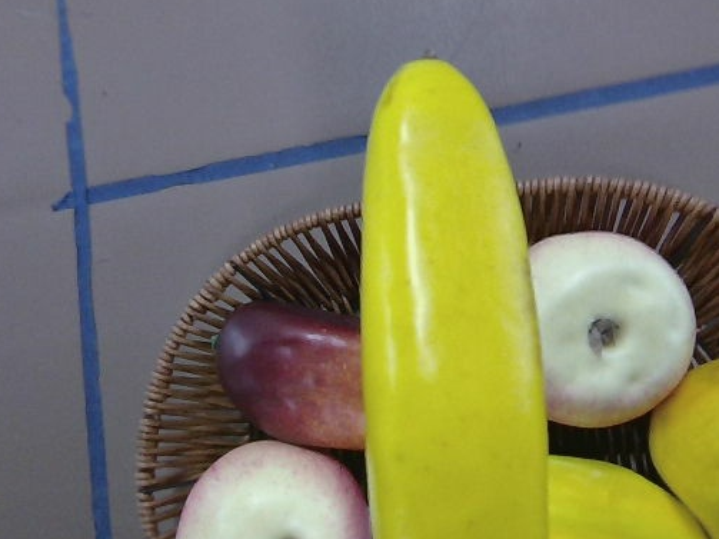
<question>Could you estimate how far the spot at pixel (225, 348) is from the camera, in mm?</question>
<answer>About 293 mm</answer>
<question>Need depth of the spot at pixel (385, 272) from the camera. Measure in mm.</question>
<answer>About 121 mm</answer>
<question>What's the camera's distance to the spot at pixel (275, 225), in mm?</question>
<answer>About 354 mm</answer>
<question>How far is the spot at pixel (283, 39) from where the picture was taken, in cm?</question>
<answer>About 36.3 cm</answer>
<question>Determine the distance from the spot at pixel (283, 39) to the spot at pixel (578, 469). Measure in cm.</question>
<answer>About 26.4 cm</answer>
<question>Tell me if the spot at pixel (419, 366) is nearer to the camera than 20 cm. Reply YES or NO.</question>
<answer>YES</answer>
